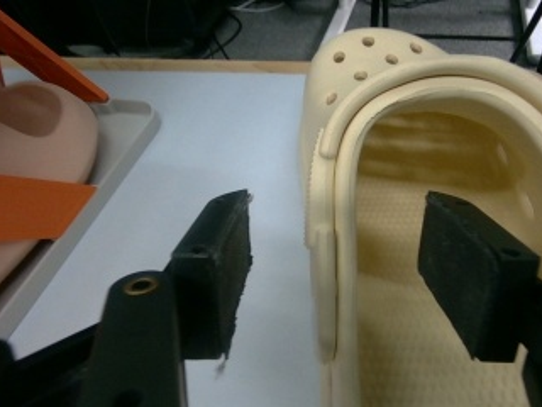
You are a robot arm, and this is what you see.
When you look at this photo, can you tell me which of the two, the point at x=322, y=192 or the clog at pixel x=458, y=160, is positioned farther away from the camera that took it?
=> The clog at pixel x=458, y=160.
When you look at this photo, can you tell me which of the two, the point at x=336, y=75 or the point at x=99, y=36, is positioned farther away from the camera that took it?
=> The point at x=99, y=36.
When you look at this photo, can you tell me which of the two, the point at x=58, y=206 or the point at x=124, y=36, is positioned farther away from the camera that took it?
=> The point at x=124, y=36.
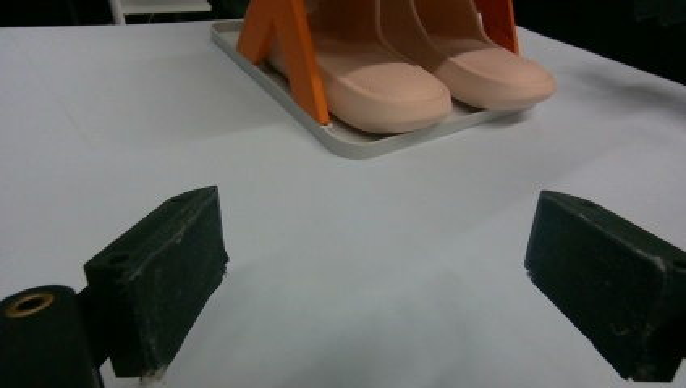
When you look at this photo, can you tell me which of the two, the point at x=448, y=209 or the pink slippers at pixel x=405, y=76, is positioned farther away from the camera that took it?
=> The pink slippers at pixel x=405, y=76.
